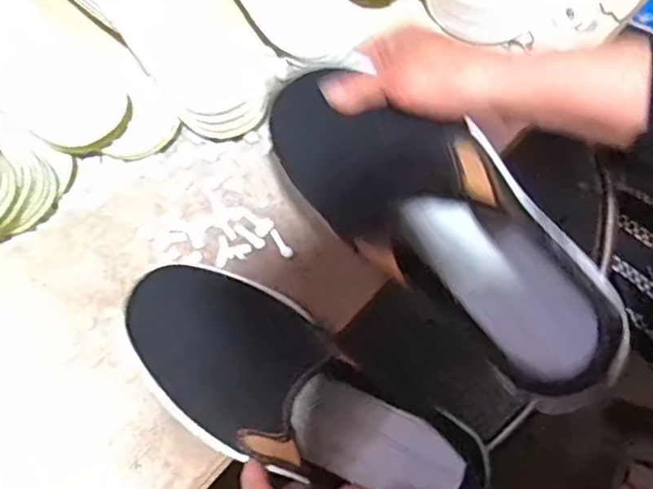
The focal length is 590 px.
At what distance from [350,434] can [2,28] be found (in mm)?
402

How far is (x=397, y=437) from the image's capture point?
378 mm

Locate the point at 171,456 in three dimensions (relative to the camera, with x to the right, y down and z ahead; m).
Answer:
(-0.097, 0.140, 0.410)

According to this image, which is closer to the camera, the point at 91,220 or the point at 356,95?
the point at 356,95

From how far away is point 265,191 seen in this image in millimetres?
453

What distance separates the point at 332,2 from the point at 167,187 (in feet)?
0.657

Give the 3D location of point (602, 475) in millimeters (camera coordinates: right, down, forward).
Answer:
(427, 360, 839)

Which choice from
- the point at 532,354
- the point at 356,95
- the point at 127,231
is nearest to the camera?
the point at 532,354

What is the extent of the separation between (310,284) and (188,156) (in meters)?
0.140

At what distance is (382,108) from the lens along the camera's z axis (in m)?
0.345

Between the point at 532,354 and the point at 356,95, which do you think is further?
the point at 356,95

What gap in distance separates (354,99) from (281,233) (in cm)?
13.3

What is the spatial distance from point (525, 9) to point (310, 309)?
302 mm

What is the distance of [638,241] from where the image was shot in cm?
50.3

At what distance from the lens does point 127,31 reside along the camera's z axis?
1.652 feet

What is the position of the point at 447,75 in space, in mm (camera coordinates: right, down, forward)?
(67, -92, 317)

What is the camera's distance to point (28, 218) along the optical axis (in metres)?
0.462

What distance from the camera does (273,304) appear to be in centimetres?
39.6

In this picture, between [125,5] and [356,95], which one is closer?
[356,95]

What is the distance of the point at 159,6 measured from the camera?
0.509m

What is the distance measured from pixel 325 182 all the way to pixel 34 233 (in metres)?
0.243

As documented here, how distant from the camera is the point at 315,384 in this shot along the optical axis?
39.3 cm

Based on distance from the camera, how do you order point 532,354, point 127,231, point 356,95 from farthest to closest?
point 127,231 > point 356,95 > point 532,354
